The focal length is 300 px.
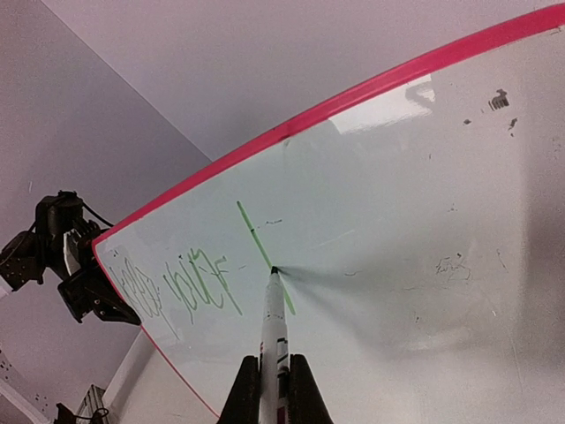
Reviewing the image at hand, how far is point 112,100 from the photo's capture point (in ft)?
2.294

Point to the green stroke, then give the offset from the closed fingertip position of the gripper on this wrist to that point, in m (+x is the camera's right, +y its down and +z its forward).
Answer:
[253,235], offset (-0.012, -0.041, 0.045)

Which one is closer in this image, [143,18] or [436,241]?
[436,241]

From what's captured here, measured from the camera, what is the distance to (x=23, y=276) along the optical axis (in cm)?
31.3

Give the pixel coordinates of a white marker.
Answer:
(274, 326)

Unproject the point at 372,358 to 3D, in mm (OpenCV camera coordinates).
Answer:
(50, 75, 139)

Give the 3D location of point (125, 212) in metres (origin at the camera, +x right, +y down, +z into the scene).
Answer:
(-0.394, -0.002, 0.740)

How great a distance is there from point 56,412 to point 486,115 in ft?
2.565

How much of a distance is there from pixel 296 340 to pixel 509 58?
6.53 inches

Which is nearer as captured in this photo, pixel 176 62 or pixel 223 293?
pixel 223 293

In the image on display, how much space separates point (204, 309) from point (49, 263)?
30.5 cm

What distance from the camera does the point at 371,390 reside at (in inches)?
6.05

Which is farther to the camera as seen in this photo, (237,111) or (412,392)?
(237,111)

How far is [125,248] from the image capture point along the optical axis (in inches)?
9.27

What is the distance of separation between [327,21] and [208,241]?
36.8 cm

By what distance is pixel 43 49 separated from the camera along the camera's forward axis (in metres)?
0.560

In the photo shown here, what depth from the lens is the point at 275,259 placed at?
0.138 meters

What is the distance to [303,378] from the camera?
0.250ft

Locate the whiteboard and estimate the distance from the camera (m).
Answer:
(397, 221), 0.098 m

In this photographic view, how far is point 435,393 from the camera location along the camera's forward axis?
0.407 ft
